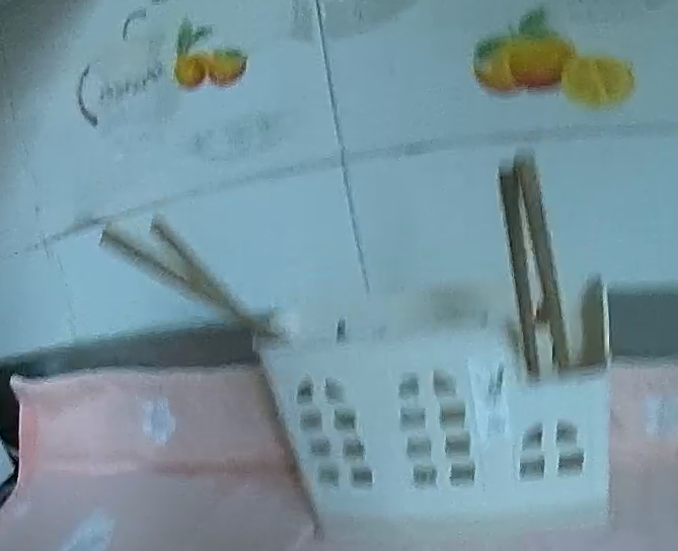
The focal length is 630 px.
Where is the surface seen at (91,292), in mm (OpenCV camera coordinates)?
(-243, 2, 583)

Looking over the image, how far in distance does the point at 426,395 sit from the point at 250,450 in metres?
0.22

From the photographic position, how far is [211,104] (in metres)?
0.47

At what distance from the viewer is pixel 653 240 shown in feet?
1.23

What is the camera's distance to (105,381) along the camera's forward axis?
0.55 m

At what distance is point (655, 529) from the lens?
0.31m

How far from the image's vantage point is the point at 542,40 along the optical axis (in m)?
0.37

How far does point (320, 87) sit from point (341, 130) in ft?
0.12

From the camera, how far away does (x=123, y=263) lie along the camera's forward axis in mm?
556

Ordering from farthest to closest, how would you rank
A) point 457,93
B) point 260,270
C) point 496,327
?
point 260,270
point 457,93
point 496,327

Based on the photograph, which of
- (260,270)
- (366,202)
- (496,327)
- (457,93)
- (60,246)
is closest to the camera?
(496,327)

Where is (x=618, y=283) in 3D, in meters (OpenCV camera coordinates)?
(0.186, -0.001, 0.394)

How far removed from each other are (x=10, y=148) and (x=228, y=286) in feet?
0.96

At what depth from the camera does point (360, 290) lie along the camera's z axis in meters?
0.47

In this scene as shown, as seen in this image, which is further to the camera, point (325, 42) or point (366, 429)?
point (325, 42)

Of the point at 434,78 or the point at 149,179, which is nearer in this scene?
the point at 434,78

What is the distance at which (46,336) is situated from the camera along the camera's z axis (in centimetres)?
63.3

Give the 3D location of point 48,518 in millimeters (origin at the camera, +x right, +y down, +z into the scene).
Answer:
(-285, 199, 512)

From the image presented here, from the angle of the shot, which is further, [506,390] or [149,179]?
[149,179]

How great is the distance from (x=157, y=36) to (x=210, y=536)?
388 millimetres

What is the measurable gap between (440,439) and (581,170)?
0.20m

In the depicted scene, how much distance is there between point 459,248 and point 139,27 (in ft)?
1.06

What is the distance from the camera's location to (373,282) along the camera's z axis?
467 mm
